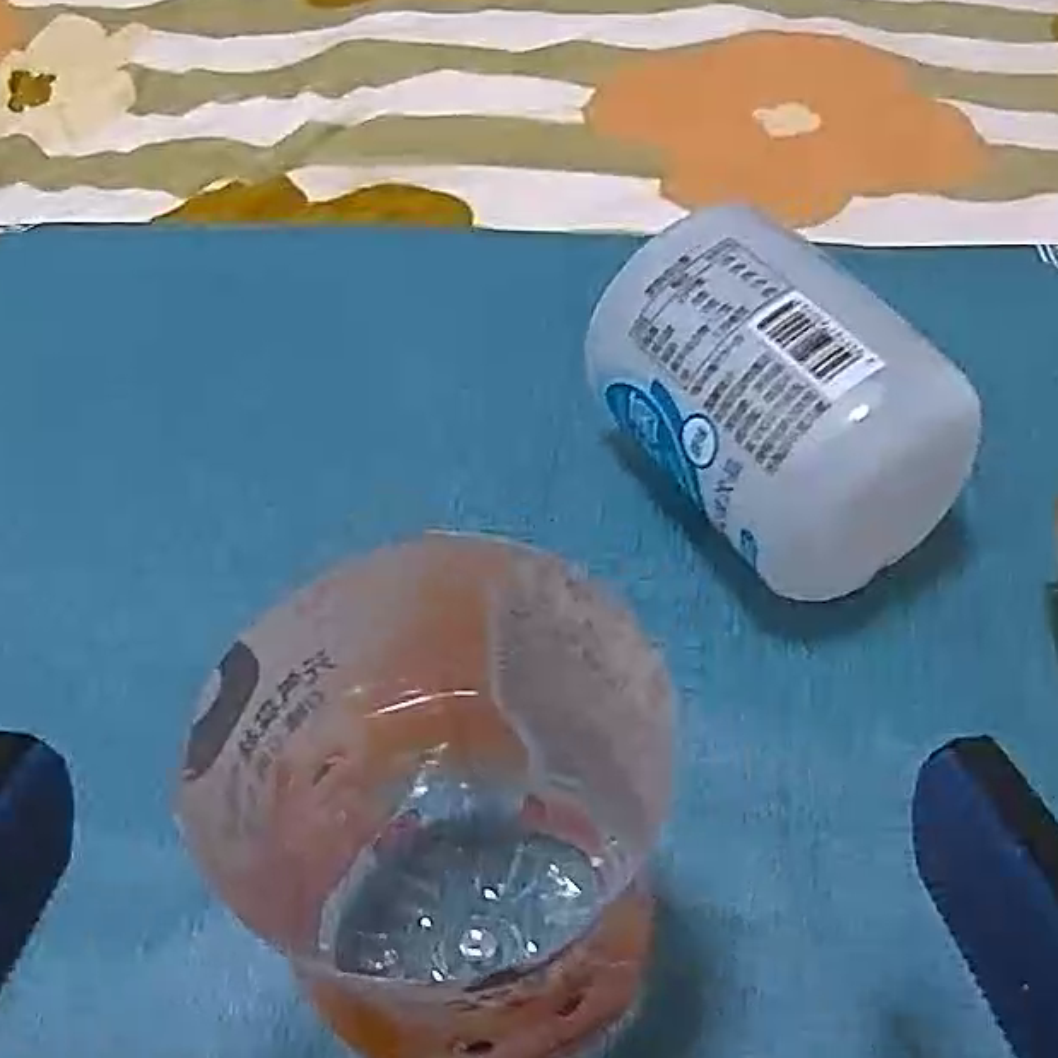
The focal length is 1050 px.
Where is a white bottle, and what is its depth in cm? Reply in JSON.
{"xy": [781, 419], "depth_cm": 19.7}
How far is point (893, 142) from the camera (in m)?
0.700
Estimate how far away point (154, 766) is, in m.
0.214
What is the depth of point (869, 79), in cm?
76.1
